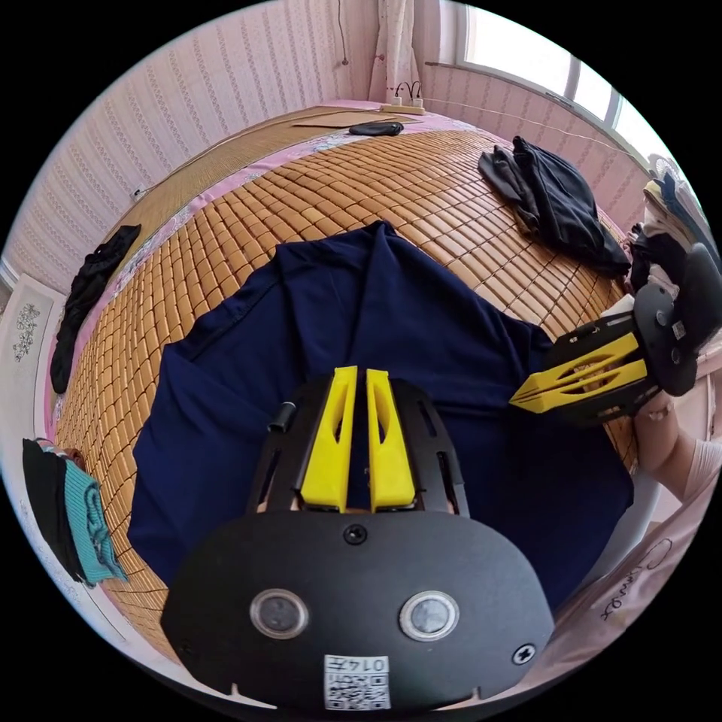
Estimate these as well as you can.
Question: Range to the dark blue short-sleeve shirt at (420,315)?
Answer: 194 mm

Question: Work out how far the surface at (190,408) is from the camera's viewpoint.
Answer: 172 mm

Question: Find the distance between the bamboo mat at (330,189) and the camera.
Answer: 272 mm

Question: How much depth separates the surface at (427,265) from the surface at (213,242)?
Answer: 56 mm

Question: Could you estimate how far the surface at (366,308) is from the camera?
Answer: 198 mm

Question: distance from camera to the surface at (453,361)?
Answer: 180 mm

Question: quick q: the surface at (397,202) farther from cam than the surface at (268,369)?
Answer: yes

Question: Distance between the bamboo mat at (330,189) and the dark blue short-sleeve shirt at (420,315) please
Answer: 278 mm

